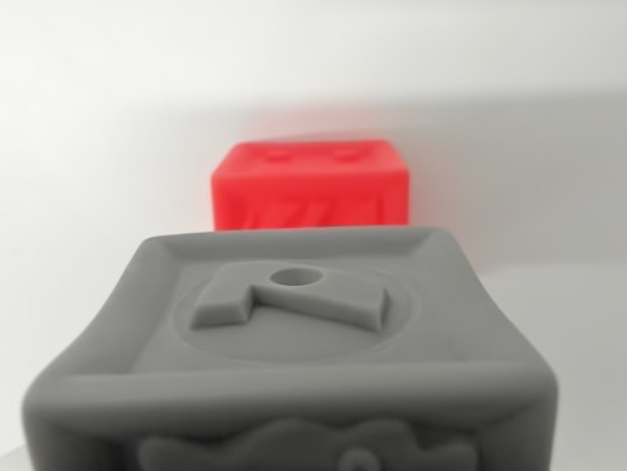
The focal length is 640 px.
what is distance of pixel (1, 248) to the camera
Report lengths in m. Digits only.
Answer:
0.229
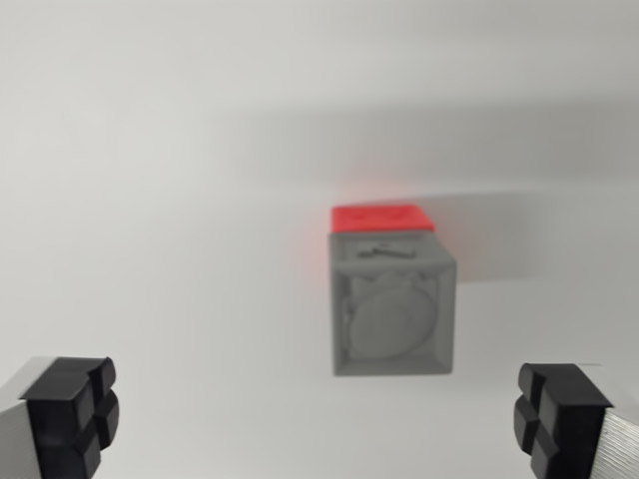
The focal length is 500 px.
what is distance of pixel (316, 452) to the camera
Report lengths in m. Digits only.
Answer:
0.363
